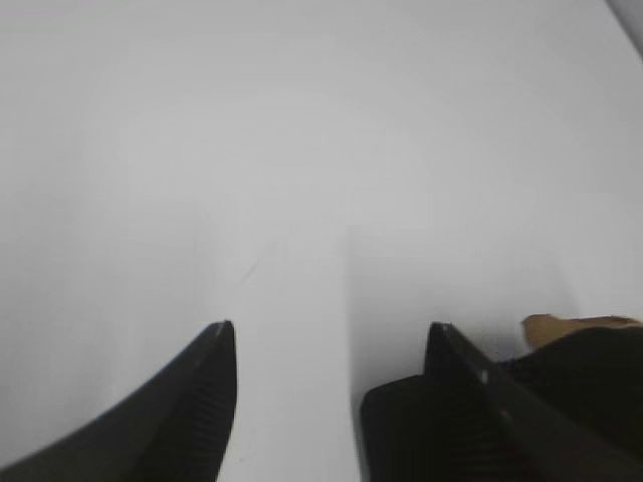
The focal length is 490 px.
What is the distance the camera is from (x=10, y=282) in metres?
0.21

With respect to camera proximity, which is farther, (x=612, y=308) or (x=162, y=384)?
(x=612, y=308)

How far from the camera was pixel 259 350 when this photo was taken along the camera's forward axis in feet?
0.76

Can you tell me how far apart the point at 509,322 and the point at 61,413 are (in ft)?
0.79

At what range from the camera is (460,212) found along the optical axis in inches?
13.14

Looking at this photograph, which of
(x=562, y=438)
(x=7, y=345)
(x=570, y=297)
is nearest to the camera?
(x=562, y=438)

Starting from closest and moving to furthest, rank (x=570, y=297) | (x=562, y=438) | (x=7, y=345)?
1. (x=562, y=438)
2. (x=7, y=345)
3. (x=570, y=297)

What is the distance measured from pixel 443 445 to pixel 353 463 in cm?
13.6

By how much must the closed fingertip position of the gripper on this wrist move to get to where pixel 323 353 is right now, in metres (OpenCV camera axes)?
(-0.003, 0.030, 0.123)

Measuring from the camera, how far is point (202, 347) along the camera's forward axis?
0.325ft

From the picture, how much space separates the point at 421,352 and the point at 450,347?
173 mm

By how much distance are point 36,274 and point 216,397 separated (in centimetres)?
15.2

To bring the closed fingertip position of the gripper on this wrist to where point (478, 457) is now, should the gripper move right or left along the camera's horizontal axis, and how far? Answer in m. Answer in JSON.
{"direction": "right", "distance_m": 0.024}

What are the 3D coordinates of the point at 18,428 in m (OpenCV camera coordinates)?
(-0.112, 0.074, 0.183)

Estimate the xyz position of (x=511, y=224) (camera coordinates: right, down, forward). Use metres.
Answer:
(0.131, -0.002, 0.346)

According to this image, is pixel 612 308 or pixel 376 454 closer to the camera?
pixel 376 454

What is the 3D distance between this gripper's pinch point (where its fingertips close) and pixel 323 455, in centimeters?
12.1

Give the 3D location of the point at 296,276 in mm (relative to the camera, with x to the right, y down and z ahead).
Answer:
(-15, 26, 259)

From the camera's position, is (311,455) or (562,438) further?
(311,455)

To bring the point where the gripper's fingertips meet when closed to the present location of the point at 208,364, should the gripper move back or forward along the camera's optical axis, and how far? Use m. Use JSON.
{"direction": "back", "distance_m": 0.026}

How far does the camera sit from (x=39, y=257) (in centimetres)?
21.6

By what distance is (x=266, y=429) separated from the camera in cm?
21.4

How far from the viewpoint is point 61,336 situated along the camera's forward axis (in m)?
0.20

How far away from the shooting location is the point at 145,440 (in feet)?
0.23

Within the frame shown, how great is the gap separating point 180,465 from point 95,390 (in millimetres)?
140

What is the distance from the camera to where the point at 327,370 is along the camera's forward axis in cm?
24.1
